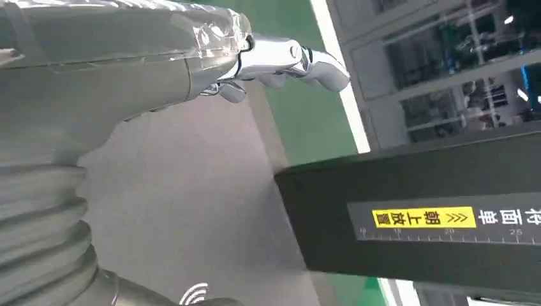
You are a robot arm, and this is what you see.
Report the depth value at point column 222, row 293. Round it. I'd say 0.29 meters.
